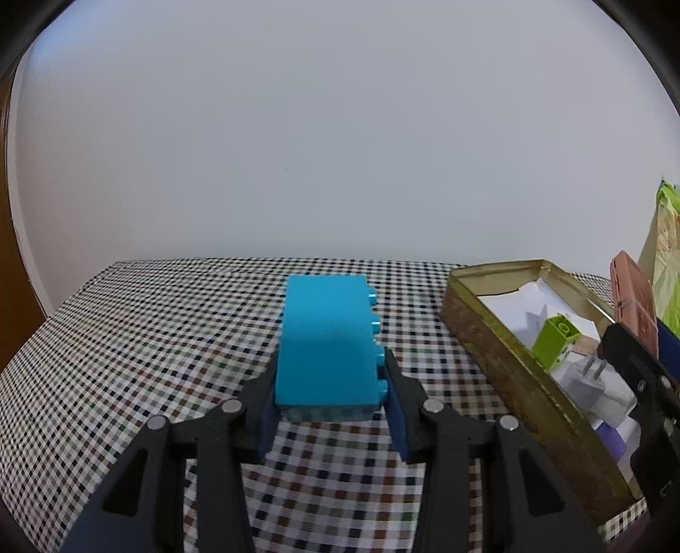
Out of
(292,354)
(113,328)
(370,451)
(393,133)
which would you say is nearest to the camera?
(292,354)

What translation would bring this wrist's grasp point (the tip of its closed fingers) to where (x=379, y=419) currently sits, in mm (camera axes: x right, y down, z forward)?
(31, 54, 26)

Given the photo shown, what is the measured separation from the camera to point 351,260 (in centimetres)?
36.9

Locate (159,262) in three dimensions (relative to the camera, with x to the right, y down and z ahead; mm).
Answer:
(-312, -43, 395)

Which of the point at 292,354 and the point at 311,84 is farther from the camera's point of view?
the point at 311,84

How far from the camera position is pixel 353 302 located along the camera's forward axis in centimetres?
11.8

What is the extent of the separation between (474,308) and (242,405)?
184mm

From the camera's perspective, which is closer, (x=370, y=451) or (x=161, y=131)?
(x=370, y=451)

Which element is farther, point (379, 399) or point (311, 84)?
point (311, 84)

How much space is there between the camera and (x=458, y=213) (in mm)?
335

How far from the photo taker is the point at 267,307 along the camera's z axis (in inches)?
10.74

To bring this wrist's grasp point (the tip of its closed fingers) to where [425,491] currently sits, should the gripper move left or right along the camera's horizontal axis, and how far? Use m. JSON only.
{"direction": "right", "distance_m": 0.023}

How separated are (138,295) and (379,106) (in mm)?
419

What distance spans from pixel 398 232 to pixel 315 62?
10.77 inches

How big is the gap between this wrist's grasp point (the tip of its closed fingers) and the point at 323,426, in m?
0.062

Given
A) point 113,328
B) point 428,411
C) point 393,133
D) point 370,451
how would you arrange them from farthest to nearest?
1. point 393,133
2. point 113,328
3. point 370,451
4. point 428,411

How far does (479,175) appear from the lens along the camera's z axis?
0.301 m

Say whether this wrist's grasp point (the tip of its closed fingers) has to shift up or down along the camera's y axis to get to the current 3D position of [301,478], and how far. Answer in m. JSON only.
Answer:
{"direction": "down", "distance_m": 0.076}

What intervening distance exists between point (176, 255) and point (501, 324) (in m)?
0.512

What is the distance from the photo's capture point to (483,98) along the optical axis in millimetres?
241

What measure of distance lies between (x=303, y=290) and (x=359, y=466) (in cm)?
10.9

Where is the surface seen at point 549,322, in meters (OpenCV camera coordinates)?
(0.184, 0.031, 0.165)

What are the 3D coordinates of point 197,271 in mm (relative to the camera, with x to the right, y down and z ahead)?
(-202, -23, 355)

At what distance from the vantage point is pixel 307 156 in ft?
1.081

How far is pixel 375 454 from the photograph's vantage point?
0.134 meters

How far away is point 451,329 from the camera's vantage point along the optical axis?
229 millimetres

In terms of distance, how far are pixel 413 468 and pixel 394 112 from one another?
37.2cm
